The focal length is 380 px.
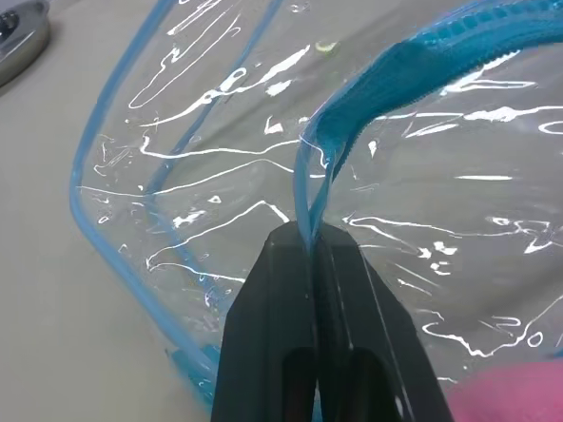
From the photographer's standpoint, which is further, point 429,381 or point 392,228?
point 392,228

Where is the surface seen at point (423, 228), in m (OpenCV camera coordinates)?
(0.059, 0.007, 0.157)

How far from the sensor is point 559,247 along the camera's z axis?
0.136 metres

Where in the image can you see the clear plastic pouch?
(260, 163)

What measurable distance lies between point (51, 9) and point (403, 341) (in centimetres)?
64.5

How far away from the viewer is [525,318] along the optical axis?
0.420ft

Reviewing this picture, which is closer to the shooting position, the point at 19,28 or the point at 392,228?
the point at 392,228

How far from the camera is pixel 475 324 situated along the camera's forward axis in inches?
5.22

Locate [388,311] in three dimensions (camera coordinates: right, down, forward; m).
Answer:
(0.018, 0.017, 0.065)

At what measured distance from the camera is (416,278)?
0.149 metres

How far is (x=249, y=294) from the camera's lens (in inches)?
2.71

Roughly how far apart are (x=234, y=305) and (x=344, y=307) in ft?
0.065

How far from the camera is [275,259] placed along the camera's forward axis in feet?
0.242

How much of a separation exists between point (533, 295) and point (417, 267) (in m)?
0.040

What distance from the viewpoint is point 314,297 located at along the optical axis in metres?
0.073

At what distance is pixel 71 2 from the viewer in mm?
527

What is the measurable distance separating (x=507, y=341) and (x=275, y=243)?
0.096 m

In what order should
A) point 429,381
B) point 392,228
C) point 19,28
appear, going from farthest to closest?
point 19,28
point 392,228
point 429,381
